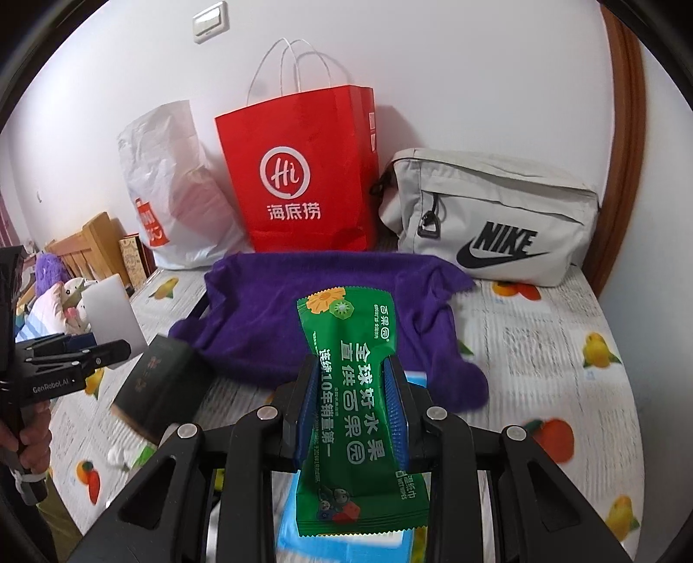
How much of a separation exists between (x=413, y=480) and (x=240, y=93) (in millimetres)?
604

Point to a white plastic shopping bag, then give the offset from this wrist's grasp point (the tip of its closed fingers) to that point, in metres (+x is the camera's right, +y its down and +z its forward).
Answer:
(173,190), offset (-0.295, -0.208, 0.215)

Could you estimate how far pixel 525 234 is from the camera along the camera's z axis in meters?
0.304

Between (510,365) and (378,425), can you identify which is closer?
(378,425)

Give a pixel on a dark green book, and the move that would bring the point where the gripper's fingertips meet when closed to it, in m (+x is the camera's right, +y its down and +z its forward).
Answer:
[160, 390], offset (-0.193, 0.060, 0.075)

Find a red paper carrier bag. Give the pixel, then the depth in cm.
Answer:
(299,173), 35.5 cm

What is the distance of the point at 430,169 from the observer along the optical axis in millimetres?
321

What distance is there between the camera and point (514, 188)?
296 mm

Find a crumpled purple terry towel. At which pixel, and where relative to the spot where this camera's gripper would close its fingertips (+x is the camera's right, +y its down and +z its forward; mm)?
(267, 310), offset (-119, -14, 229)

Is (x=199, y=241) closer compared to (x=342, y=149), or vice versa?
(x=342, y=149)

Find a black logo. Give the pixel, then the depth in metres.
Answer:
(491, 258), 0.336 metres

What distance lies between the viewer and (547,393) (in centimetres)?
22.1

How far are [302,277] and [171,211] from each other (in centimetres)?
25.5

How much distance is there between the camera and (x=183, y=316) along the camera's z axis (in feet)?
1.225

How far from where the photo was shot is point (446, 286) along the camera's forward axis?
13.52 inches

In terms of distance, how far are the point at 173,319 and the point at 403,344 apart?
361 mm

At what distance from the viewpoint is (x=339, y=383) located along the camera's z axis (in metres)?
0.110

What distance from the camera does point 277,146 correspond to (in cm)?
33.2

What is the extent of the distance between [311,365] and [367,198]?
0.326m

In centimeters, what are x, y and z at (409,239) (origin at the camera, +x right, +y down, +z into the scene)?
(8.5, -8.1, 38.0)

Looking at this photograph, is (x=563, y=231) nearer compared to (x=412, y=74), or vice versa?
(x=563, y=231)

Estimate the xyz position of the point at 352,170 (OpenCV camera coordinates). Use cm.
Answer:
(0.0, -17.0, 33.8)
